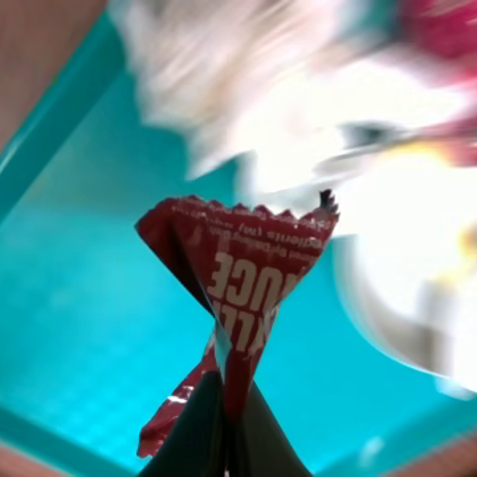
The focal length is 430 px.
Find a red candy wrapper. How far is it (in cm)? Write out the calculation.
Pixel: (240, 252)
Edge pixels: (237, 206), (238, 417)
Apparent size = sqrt((238 - 237)^2 + (417 - 206)^2) = 211 px
Physical size ≈ 3.7 cm
Distance from the camera = focal length * physical size / apparent size = 430 * 3.7 / 211 = 7.5 cm
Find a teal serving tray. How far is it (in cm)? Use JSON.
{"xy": [45, 330], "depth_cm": 24.5}
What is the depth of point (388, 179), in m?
0.179
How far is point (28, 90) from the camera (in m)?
0.180
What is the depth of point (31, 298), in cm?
23.4
